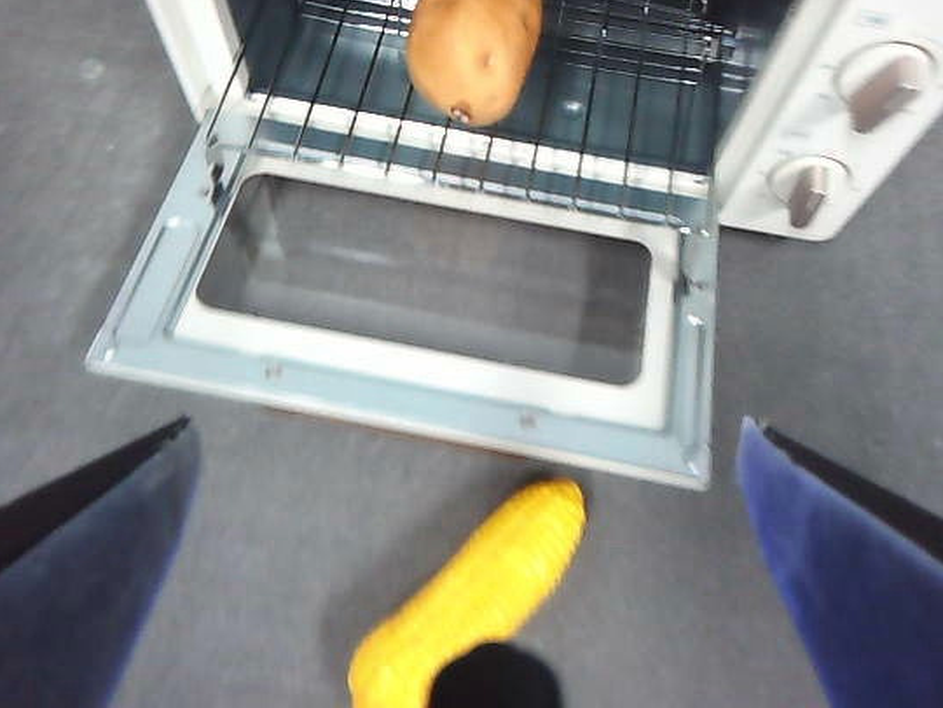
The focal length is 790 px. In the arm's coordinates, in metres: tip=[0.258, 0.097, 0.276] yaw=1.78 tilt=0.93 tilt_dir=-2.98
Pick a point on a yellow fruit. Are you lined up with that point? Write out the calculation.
Yellow fruit: pixel (479, 593)
Spot straight below the gripper: (436, 633)
Gap right in the picture ≈ 0.017 m
Gap up in the picture ≈ 0.016 m
Picture right, in the arm's axes = (cos(yaw), sin(yaw)) = (cos(1.78), sin(1.78)) = (-0.208, 0.978)
Picture up, in the arm's axes = (-sin(yaw), cos(yaw)) = (-0.978, -0.208)
Move = gap right × picture right + gap up × picture up = 0.017 × (-0.208, 0.978) + 0.016 × (-0.978, -0.208) = (-0.019, 0.013) m
New position = tip + move = (0.258, 0.097) + (-0.019, 0.013) = (0.239, 0.110) m
Length of the move = √((-0.019)² + 0.013²) = 0.023 m
Lined up (within 0.02 m)? 0.023 ≥ 0.02, so no
